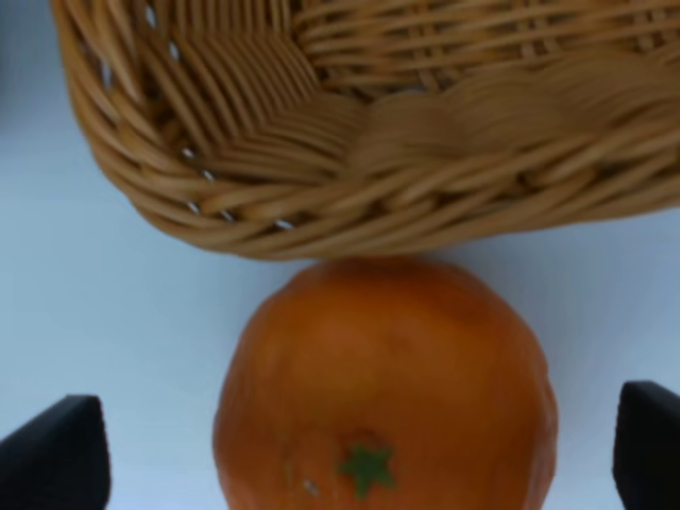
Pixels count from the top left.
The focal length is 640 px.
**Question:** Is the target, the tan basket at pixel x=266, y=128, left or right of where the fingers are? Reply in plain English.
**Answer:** To line up with the tan basket, the gripper must shift left.

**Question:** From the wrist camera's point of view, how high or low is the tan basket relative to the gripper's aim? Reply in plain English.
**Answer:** In tool coordinates, the vertical delta from the gripper's pointing axis to the tan basket is 50 mm up.

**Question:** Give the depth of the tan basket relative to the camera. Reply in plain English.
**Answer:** In this image, the depth of the tan basket is roughly 127 mm.

